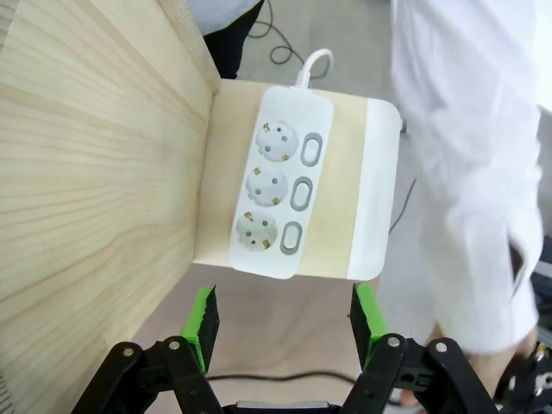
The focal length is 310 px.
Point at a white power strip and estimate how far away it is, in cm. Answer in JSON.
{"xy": [288, 147], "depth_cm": 28.5}
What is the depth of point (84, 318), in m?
0.105
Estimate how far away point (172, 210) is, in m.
0.227
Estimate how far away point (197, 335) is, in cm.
10.4
